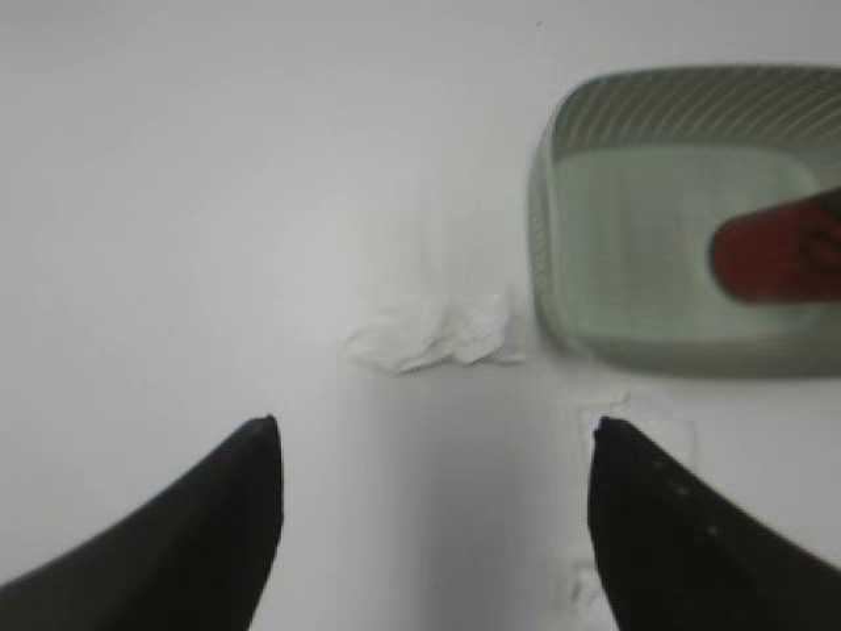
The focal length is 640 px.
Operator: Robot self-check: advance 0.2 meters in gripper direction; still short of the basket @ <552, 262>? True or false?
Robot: true
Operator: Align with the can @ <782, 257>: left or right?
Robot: I'd say right.
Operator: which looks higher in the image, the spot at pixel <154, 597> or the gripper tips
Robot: In the image, the gripper tips appear higher than the spot at pixel <154, 597>.
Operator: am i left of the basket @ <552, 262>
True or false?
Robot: true
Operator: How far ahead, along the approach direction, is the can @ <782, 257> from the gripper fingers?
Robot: About 0.225 meters along the axis.
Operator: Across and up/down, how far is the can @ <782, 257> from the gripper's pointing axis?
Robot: To line the gripper up with the can @ <782, 257> in its own frame, it should move 0.183 meters right and 0.027 meters down.
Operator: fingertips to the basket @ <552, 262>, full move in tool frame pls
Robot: Move 0.073 meters right, 0.043 meters down and 0.269 meters forward.
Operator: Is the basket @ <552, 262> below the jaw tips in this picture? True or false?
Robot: False.
